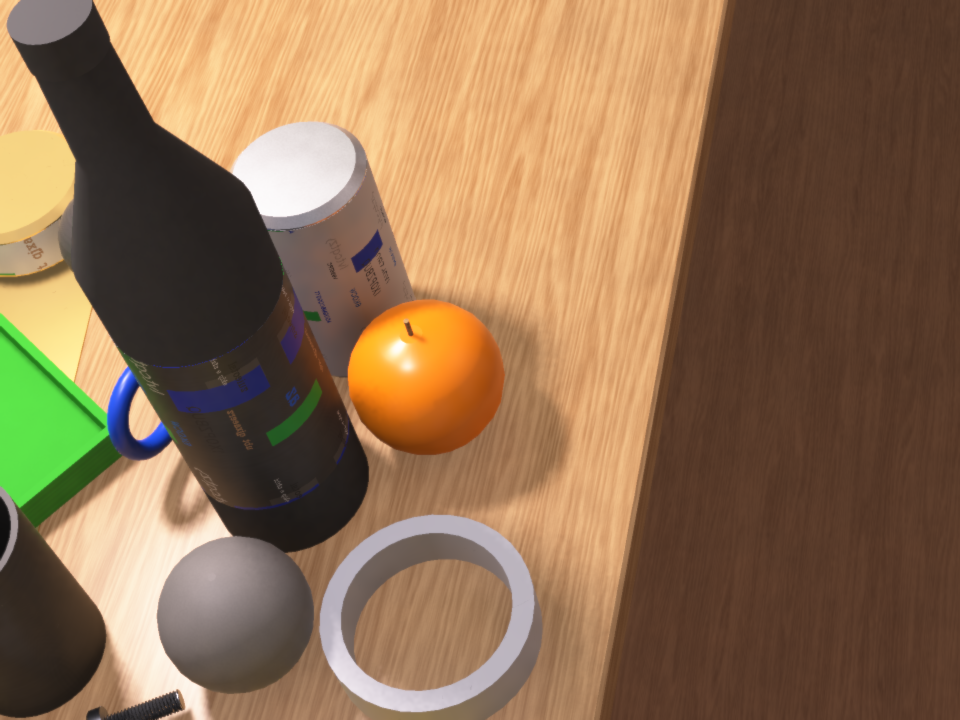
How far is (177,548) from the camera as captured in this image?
77.1 cm

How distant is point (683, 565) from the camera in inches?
62.22

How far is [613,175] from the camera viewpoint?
2.826 feet

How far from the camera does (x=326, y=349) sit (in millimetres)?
791

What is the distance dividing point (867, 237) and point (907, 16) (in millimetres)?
352

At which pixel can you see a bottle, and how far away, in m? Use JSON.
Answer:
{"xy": [194, 296], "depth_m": 0.611}

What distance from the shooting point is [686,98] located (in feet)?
2.903

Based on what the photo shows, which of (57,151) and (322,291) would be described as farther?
(57,151)

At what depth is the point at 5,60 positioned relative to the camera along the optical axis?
3.316 ft

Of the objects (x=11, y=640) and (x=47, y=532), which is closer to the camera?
(x=11, y=640)

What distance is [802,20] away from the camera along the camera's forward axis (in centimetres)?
199.4

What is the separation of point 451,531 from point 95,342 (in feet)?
0.822

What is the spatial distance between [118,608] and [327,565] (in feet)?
0.331

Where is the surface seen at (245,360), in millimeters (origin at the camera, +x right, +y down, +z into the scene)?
(-94, 0, 648)

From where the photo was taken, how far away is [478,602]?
2.377 ft

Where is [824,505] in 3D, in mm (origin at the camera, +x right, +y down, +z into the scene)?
(339, 143, 1591)

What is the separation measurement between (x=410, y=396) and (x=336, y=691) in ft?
0.440

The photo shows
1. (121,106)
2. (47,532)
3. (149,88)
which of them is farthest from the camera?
(149,88)
